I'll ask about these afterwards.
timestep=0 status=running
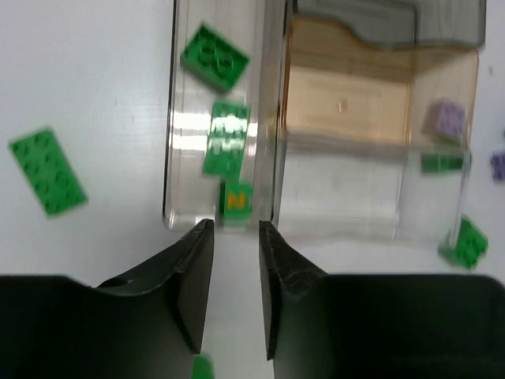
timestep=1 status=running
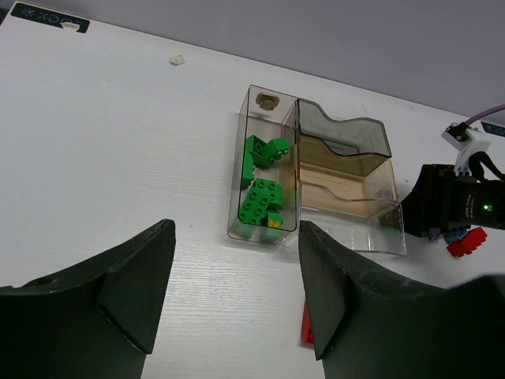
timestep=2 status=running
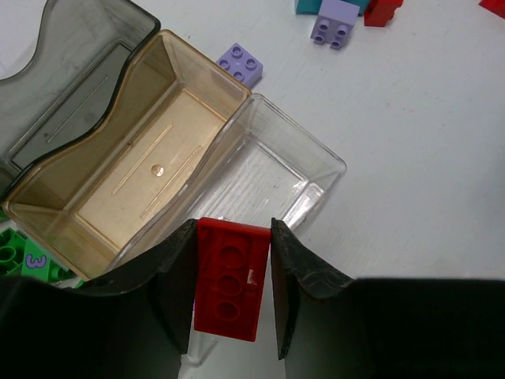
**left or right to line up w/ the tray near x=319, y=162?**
right

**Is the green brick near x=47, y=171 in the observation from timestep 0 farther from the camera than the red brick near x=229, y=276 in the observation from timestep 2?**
Yep

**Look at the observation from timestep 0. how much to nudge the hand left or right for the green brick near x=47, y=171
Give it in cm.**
15.0 to the left

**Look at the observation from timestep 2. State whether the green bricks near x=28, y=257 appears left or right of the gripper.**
left

